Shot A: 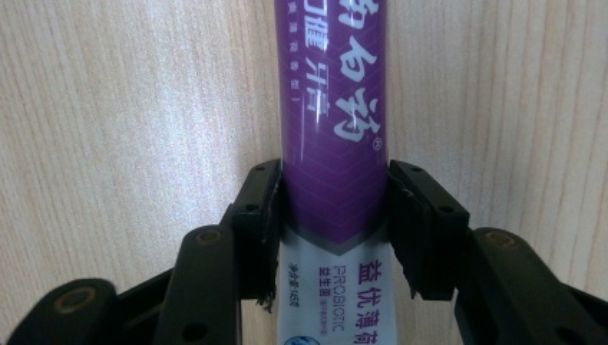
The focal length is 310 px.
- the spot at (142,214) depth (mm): 108
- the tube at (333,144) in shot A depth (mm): 72
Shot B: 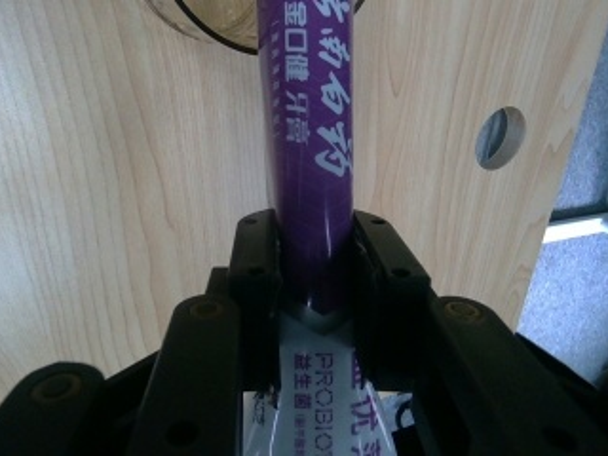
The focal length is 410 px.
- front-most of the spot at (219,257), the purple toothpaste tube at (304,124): purple toothpaste tube at (304,124)
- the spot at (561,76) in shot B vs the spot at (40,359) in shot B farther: spot at (561,76) in shot B
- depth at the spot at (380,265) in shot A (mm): 82
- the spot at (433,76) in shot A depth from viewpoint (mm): 103
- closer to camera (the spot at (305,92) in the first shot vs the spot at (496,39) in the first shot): spot at (305,92) in the first shot
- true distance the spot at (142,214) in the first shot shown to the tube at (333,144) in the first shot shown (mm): 76
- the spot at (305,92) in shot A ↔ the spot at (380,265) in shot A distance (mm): 48
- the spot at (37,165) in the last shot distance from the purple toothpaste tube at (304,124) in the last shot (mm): 185
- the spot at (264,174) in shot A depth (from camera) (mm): 83
